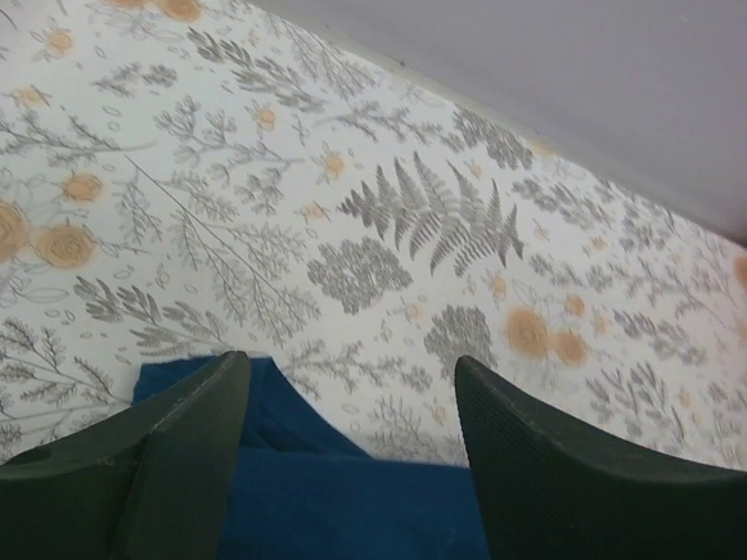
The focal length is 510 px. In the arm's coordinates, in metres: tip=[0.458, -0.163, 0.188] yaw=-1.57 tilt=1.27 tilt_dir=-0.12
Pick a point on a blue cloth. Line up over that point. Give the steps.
Blue cloth: pixel (332, 525)
Where the gripper would land: (244, 430)
Gap right in the picture ≈ 0.038 m
Gap up in the picture ≈ -0.049 m
Picture right, in the arm's axes = (cos(yaw), sin(yaw)) = (cos(-1.57), sin(-1.57)) = (0.001, -1.000)
Picture up, in the arm's axes = (-sin(yaw), cos(yaw)) = (1.000, 0.001)
Move = gap right × picture right + gap up × picture up = 0.038 × (0.001, -1.000) + (-0.049) × (1.000, 0.001) = (-0.049, -0.038) m
Target = tip + move = (0.458, -0.163) + (-0.049, -0.038) = (0.409, -0.201) m
Distance to move = √((-0.049)² + (-0.038)²) = 0.062 m
Lined up already (within 0.02 m)? 0.062 ≥ 0.02, so no
